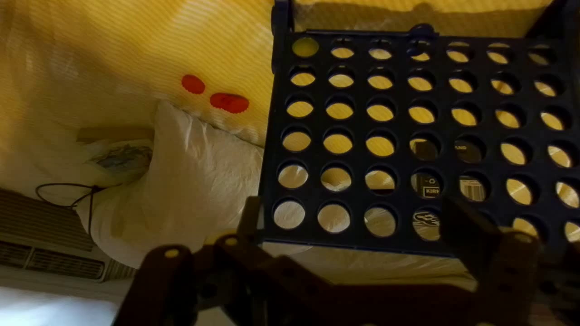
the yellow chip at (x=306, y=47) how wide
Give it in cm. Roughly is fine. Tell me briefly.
The yellow chip at (x=306, y=47) has a width of 2 centimetres.
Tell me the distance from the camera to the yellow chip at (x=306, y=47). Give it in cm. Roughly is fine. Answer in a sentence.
Seen from the camera, the yellow chip at (x=306, y=47) lies at a depth of 31 centimetres.
